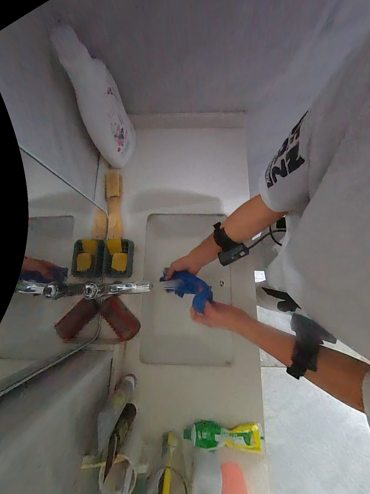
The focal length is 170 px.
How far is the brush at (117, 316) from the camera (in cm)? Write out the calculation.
Edges: (105, 298), (133, 337)
True span across the view ≈ 13.8 cm
Span in pixels = √((133 − 105)² + (337 − 298)²) = 48 px
Depth = focal length × true span / span in pixels = 170 × 13.8 / 48 = 48.9 cm
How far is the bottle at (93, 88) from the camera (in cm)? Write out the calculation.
Edges: (66, 25), (123, 167)
True span across the view ≈ 41.1 cm
Span in pixels = √((123 − 66)² + (167 − 25)²) = 153 px
Depth = focal length × true span / span in pixels = 170 × 41.1 / 153 = 45.7 cm
